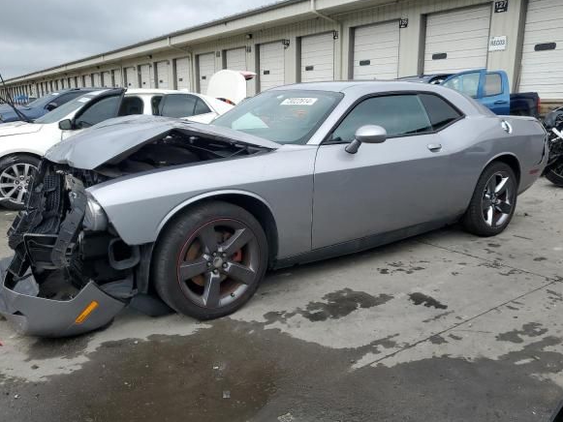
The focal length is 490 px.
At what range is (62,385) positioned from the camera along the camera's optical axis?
244cm

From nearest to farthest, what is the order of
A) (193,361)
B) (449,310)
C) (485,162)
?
(193,361), (449,310), (485,162)

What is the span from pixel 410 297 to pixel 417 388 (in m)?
1.11

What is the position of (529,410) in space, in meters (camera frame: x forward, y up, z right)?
(2.26, -0.92, 1.14)

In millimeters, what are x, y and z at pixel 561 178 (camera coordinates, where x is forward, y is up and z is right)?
(7385, 491, 4224)

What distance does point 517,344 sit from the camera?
284 cm

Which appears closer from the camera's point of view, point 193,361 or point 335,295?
point 193,361

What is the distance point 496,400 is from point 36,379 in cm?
228

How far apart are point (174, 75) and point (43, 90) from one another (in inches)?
1554

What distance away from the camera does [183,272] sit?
2923 millimetres

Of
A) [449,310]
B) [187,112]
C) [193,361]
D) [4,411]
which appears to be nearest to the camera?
[4,411]

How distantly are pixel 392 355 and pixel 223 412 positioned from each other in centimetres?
101

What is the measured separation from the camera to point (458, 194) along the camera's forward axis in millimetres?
4357

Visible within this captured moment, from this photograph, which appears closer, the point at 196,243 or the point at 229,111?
the point at 196,243

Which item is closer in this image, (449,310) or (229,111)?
(449,310)

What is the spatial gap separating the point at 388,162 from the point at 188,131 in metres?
1.57

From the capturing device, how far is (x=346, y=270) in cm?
396

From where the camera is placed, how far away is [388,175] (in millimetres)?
3728

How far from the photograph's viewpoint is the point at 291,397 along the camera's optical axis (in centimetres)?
236

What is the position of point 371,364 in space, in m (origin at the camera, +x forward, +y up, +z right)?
(2.63, -0.83, 0.48)

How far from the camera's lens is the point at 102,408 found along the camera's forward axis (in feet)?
7.44

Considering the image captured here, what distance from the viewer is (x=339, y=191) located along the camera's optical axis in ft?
11.4

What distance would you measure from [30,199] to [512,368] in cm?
330
